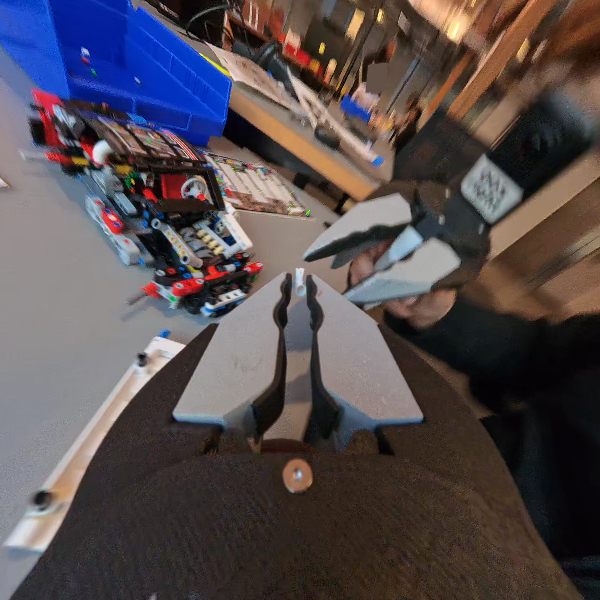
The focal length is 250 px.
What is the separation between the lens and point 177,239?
197mm

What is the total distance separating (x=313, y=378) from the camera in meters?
0.078

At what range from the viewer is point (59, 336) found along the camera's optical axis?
14.9 centimetres

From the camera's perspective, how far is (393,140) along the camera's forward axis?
3.061m

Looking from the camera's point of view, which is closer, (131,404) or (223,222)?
(131,404)

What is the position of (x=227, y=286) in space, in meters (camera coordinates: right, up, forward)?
(-0.058, 0.011, 0.203)

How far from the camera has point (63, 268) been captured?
0.177 m

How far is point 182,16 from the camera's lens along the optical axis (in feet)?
2.022

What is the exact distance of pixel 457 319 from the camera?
0.299 metres

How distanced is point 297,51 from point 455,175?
4513mm

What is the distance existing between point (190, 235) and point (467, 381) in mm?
390

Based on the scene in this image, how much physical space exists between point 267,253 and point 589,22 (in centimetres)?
643.0

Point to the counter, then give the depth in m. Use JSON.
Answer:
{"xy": [48, 292], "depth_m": 0.162}

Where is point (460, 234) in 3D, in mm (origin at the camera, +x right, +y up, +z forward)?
(120, 49, 189)

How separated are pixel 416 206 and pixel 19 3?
17.17 inches

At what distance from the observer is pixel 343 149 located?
56.7 centimetres

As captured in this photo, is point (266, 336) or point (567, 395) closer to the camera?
point (266, 336)

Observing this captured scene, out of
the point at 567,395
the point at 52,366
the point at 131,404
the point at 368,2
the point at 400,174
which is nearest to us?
the point at 131,404
